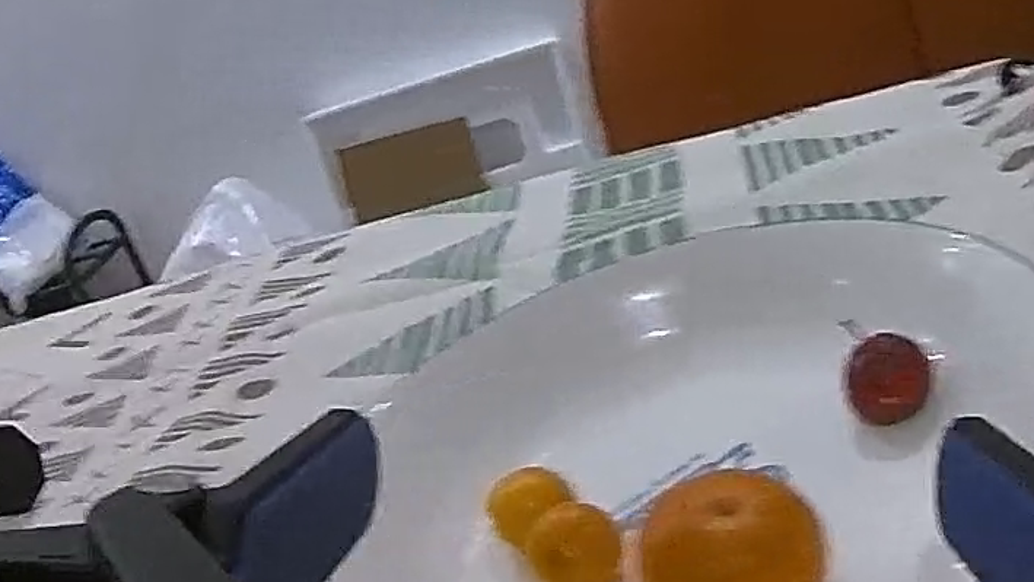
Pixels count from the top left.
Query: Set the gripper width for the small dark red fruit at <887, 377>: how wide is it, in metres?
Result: Best guess: 0.025 metres.
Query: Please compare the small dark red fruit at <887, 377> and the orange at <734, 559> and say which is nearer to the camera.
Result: That would be the orange.
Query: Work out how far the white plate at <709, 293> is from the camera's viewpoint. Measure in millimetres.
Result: About 350 millimetres from the camera.
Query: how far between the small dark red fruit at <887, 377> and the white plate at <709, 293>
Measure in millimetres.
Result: Looks like 79 millimetres.
